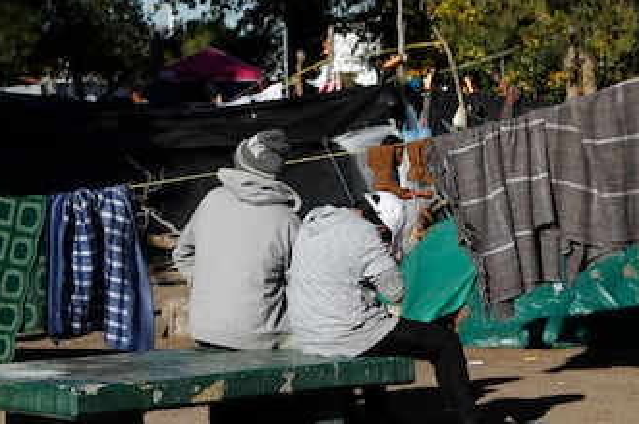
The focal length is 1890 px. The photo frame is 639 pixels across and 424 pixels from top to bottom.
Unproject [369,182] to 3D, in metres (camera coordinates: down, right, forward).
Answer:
(-0.28, 0.46, 17.40)

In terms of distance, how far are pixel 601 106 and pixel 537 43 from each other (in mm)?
3358

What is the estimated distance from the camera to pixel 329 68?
23.6 meters

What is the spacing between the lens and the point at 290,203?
9923mm

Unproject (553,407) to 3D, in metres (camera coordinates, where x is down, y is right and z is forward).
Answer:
(1.23, 1.46, 11.83)

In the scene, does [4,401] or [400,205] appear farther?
[400,205]

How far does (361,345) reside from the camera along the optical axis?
31.6 feet

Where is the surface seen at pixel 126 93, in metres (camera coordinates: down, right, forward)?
(-2.84, -4.61, 45.18)

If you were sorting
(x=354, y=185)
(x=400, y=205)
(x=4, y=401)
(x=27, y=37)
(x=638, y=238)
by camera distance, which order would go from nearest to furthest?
(x=4, y=401)
(x=638, y=238)
(x=400, y=205)
(x=354, y=185)
(x=27, y=37)

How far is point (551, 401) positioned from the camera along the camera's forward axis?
12104 millimetres

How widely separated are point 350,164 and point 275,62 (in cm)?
2107

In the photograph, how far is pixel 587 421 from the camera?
11.3m

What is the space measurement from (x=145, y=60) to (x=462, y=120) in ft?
70.1

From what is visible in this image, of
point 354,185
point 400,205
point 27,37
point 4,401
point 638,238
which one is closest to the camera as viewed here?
point 4,401

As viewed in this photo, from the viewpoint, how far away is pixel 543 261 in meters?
12.3

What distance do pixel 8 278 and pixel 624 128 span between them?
4.25 metres

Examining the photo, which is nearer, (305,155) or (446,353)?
(446,353)

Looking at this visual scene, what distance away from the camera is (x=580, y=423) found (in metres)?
11.2

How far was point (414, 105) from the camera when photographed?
1888 cm

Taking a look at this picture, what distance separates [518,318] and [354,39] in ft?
91.5

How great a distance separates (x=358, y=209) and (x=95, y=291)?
12.1 feet

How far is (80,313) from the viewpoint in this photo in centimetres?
1301

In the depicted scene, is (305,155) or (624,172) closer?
(624,172)
